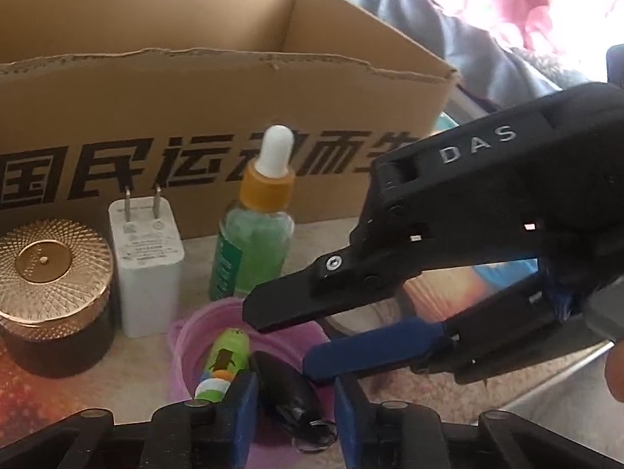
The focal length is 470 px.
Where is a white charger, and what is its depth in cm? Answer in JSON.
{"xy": [147, 242], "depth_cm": 17.5}
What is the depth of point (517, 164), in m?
0.10
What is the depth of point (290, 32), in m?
0.38
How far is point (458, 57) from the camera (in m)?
0.54
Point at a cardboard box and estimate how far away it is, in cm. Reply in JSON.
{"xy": [84, 81], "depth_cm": 15.2}
